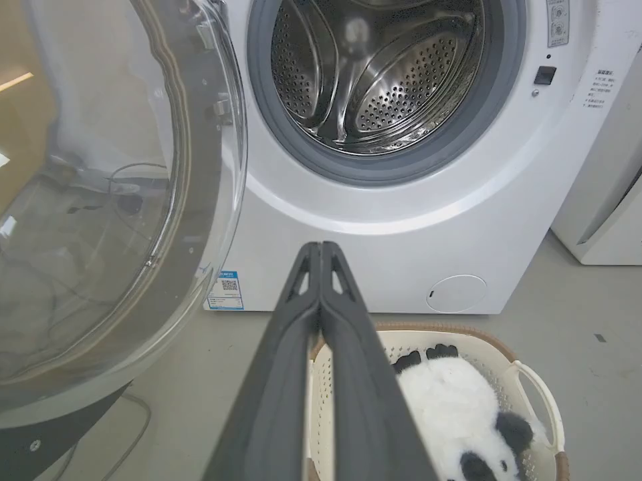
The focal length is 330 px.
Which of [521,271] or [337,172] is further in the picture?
[521,271]

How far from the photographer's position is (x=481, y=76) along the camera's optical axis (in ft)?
1.372

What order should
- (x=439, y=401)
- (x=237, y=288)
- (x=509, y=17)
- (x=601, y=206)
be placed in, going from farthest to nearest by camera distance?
(x=601, y=206)
(x=237, y=288)
(x=439, y=401)
(x=509, y=17)

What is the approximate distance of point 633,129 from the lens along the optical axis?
0.647 metres

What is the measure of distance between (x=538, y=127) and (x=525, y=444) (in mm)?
415

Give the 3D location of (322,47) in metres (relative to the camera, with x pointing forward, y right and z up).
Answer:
(0.702, 0.001, 0.425)

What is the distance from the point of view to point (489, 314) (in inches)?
27.74

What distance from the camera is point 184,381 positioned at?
0.584m

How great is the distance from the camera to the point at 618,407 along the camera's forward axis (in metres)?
0.547

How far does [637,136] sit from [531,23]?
502mm

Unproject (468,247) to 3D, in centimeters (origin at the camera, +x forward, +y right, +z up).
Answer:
(55.3, 25.1, -1.2)

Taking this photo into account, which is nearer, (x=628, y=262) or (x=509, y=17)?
(x=509, y=17)

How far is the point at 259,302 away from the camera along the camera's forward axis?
25.48 inches

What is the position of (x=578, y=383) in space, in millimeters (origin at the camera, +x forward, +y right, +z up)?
(583, 475, -267)

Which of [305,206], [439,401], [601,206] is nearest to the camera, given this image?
[439,401]

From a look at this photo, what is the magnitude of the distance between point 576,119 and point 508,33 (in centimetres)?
14.9

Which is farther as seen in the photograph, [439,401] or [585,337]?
[585,337]

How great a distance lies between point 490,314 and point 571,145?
0.401 m

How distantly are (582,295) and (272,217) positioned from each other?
75.6 cm

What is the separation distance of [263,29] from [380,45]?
0.400m

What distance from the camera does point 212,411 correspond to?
54.3 cm

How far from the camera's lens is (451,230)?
20.84 inches

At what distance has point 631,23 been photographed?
339 mm
